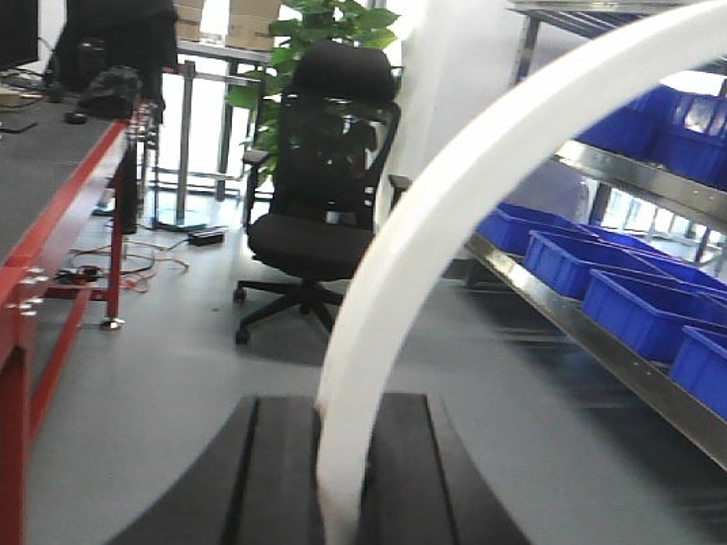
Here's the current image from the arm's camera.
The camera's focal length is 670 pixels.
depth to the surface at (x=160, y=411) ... 194 cm
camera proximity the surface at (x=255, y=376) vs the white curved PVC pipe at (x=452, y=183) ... the white curved PVC pipe at (x=452, y=183)
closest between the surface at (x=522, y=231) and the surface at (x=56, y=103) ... the surface at (x=56, y=103)
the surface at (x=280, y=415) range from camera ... 10 cm
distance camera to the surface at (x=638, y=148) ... 261 cm
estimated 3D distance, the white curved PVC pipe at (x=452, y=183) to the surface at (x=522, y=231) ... 274 cm
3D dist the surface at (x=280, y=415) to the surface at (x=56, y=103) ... 231 cm
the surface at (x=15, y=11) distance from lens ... 166 cm
